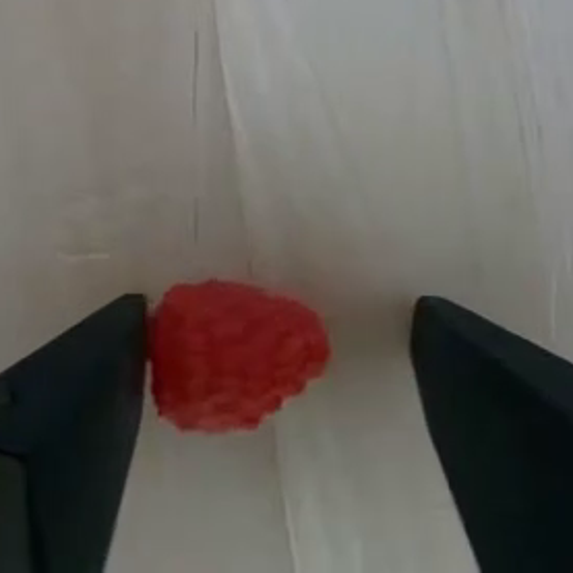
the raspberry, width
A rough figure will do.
3 cm
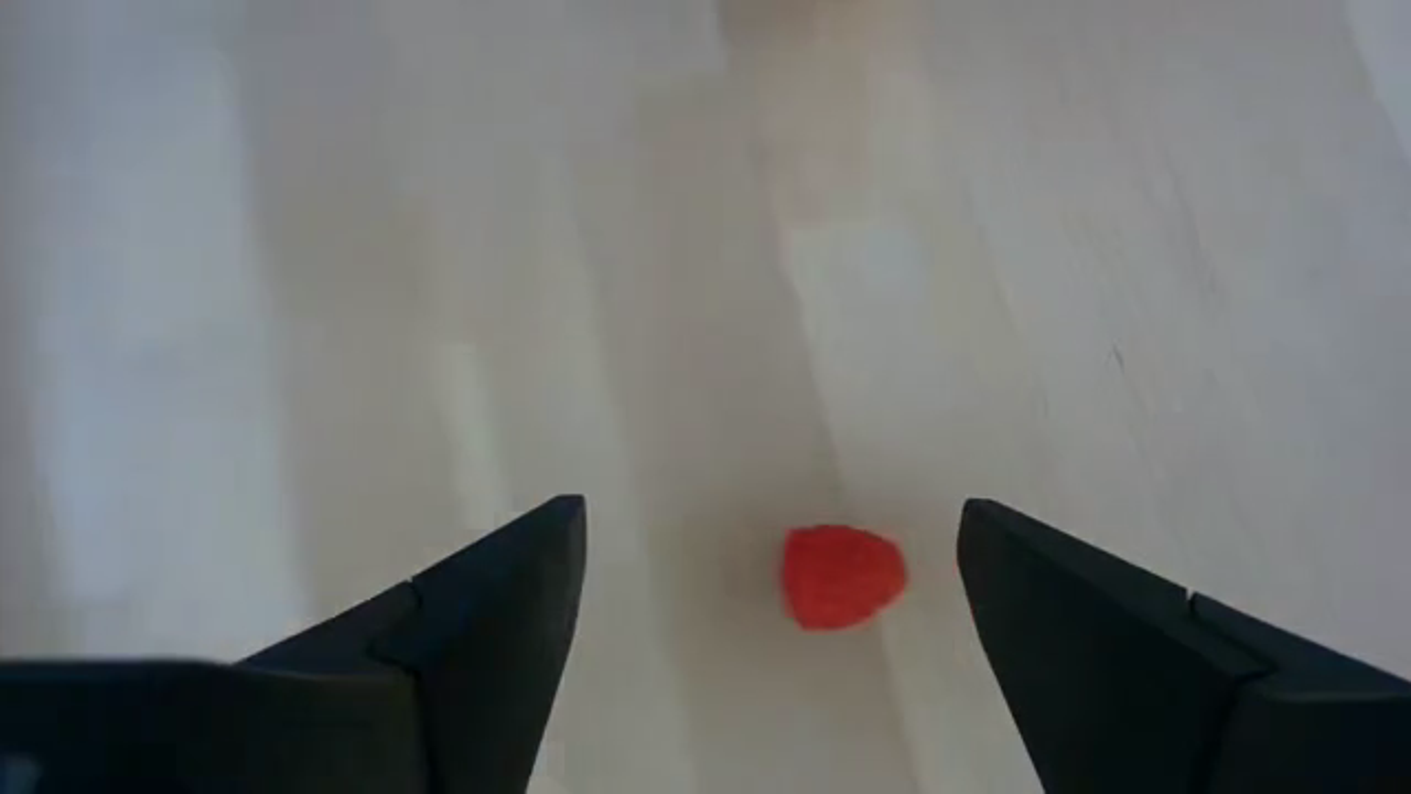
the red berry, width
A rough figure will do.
3 cm
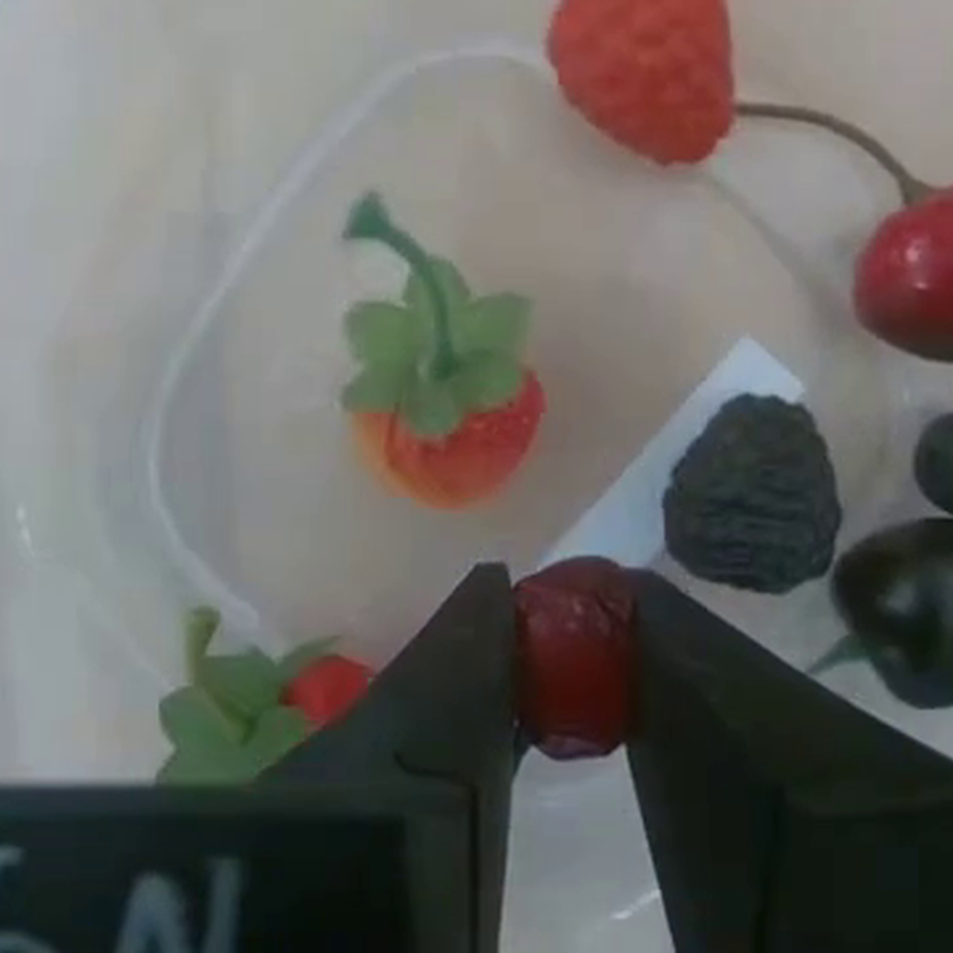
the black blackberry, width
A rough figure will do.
2 cm
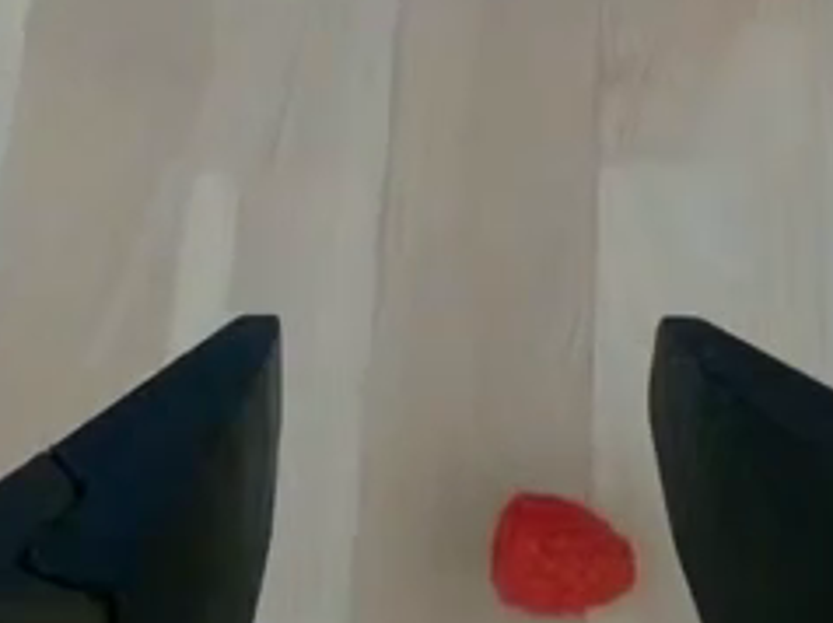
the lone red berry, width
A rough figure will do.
3 cm
